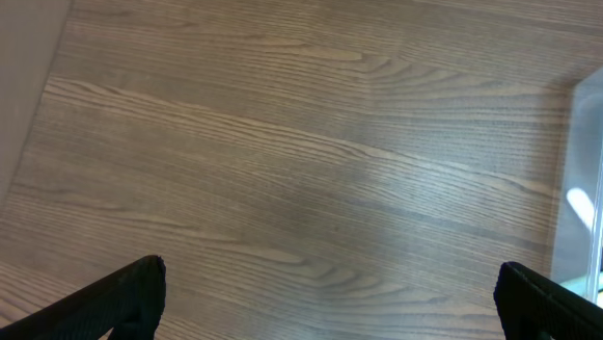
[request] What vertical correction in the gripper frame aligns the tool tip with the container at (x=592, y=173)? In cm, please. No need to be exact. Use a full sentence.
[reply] The TCP, moving up or down in the end effector's frame to center on the container at (x=592, y=173), needs to go 10 centimeters down.
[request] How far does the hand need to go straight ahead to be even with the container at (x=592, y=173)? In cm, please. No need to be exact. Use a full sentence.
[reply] The approach depth from the fingertips to the container at (x=592, y=173) is about 24 centimeters.
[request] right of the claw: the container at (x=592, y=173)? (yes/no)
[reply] yes
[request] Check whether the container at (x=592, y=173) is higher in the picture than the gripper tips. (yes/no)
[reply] Yes.
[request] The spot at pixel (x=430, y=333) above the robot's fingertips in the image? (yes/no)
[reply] No.
